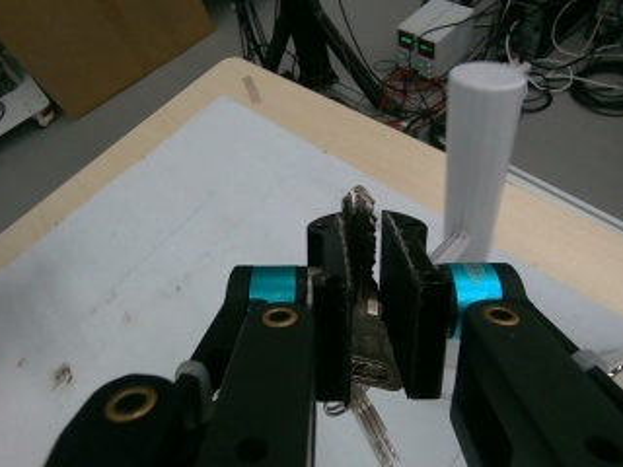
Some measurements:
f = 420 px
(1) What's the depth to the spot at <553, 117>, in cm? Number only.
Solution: 126.5
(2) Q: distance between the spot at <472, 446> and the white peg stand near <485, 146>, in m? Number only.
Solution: 0.087
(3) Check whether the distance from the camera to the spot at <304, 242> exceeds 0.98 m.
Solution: No.
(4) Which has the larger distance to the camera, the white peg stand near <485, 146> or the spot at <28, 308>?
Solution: spot at <28, 308>
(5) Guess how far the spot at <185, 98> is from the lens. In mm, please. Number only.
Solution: 624
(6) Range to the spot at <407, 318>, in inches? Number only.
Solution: 3.3
